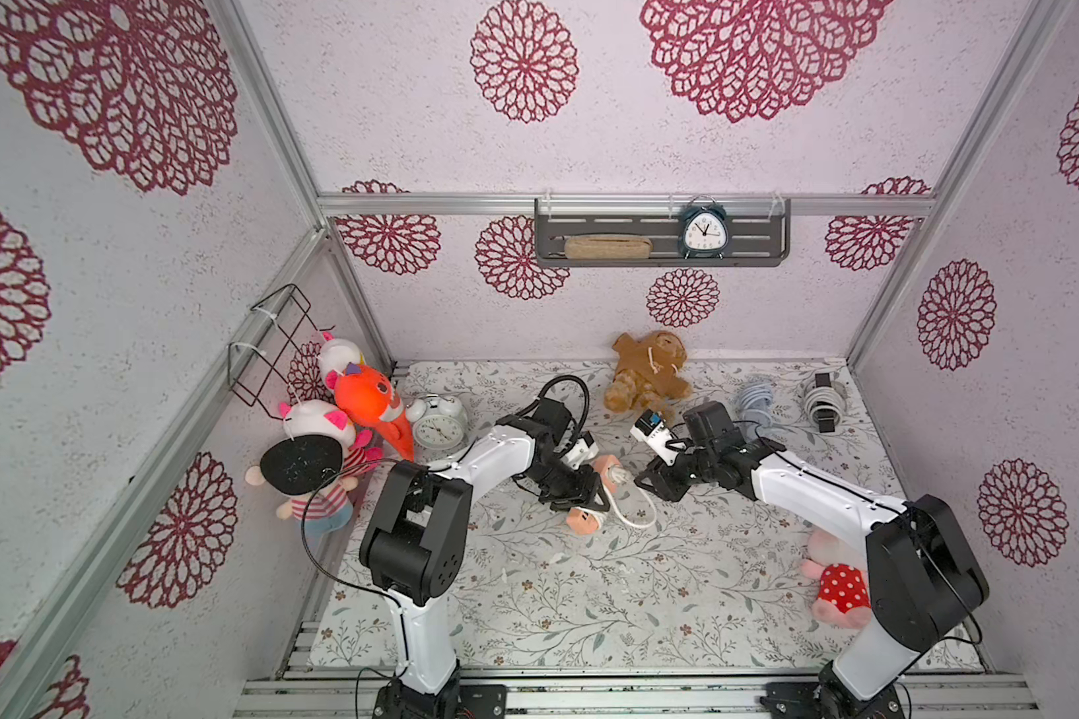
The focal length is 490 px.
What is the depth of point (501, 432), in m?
0.685
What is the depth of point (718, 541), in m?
0.942
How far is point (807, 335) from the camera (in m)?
1.236
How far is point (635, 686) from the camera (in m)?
0.788
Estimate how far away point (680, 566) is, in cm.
90.6
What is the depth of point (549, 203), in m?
0.928
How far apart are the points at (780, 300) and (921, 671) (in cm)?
77.9
